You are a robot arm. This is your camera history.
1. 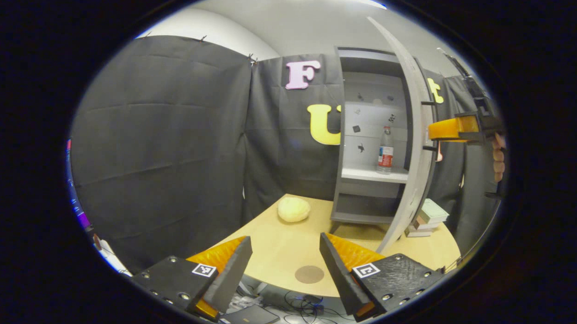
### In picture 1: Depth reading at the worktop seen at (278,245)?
566 millimetres

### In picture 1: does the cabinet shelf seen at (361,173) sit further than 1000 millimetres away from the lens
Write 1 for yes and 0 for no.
0

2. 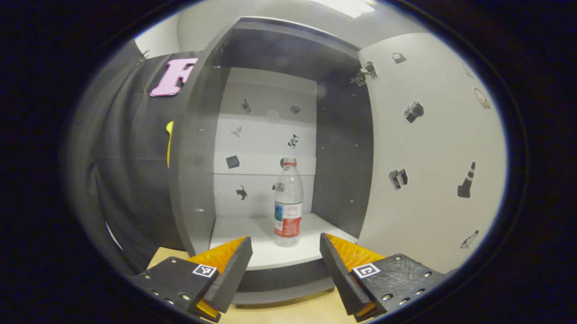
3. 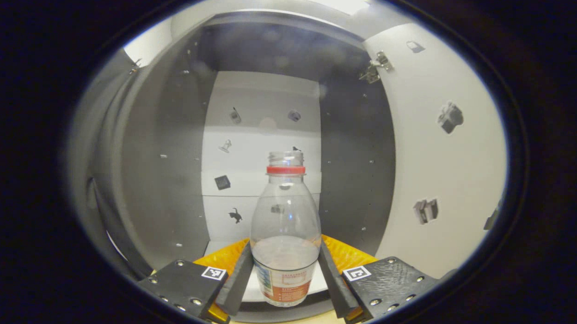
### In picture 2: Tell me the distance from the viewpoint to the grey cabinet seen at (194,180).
219 millimetres

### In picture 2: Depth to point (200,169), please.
271 millimetres

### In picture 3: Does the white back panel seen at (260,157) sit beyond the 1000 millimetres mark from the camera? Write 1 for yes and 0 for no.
0

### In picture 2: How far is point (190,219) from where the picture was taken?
174 millimetres

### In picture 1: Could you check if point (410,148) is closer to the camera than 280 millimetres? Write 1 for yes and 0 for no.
0

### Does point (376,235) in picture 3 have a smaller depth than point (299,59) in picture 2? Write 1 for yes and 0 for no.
1

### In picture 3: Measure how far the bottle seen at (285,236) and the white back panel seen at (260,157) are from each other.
354 millimetres

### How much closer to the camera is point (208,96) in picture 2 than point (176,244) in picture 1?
405 millimetres

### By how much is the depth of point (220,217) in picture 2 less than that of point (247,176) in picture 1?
773 millimetres

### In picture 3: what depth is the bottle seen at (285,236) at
96 millimetres

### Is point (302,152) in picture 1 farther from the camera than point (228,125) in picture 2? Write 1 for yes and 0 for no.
1

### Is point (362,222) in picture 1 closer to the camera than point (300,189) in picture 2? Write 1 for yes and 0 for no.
0

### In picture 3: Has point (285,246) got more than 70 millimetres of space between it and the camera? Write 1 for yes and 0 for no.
1

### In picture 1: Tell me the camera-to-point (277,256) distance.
488 millimetres

